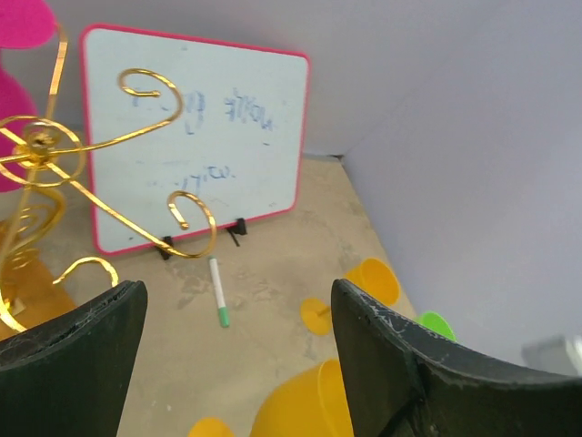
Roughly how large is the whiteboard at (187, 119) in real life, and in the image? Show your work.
Physical span ≈ 29.5 cm
Edge pixels: (173, 237), (198, 40)
Span in the image = √((198 - 173)² + (237 - 40)²) = 199 px
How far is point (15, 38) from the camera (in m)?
0.257
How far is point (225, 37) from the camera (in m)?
0.630
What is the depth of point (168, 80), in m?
0.532
